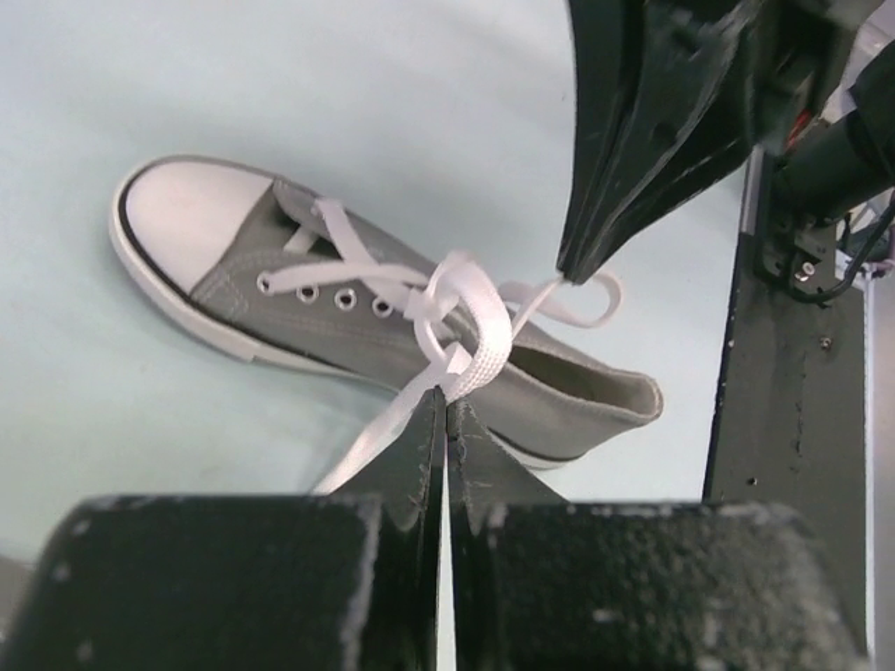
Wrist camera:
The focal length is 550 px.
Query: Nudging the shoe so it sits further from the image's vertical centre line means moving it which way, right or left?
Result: left
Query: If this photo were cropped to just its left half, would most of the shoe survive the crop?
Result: yes
